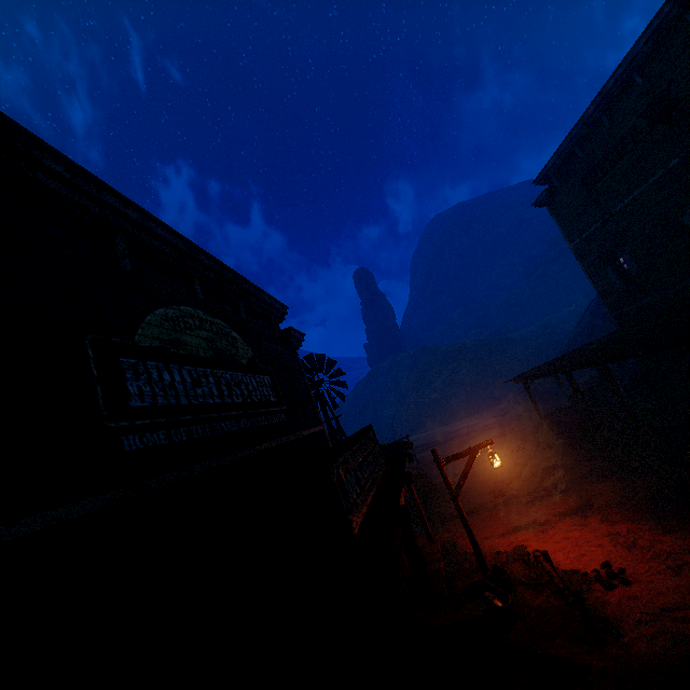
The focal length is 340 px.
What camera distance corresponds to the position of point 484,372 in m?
50.0

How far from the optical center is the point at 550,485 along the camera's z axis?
12906 millimetres

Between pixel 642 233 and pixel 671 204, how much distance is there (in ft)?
5.14

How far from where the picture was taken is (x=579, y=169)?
15695mm

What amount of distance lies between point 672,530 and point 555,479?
5.58 metres

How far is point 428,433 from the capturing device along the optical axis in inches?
1679

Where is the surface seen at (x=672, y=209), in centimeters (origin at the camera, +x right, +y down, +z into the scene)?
(1195, -494, 1260)

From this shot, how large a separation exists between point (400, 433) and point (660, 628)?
158 ft

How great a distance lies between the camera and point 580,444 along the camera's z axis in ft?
52.6

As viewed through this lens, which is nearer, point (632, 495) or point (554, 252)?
point (632, 495)

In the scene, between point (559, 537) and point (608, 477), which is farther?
point (608, 477)

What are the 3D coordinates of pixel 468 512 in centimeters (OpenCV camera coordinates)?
(479, 651, 1340)

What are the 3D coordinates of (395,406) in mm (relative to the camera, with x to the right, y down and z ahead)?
(8623, 10663, 59344)

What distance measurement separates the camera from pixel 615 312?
1672 centimetres

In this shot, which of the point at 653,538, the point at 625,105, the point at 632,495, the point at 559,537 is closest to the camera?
the point at 653,538

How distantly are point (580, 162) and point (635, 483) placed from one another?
13502 millimetres

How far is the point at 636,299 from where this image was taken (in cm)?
1534

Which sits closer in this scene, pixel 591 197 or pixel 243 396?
pixel 243 396

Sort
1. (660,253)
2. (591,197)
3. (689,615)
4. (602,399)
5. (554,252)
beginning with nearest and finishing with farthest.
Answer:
(689,615) < (660,253) < (591,197) < (602,399) < (554,252)

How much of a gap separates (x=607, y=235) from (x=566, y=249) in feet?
226

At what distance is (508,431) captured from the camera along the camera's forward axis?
25344mm

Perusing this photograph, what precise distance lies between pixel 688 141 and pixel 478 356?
43.3 meters

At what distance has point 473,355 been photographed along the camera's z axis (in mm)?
53156
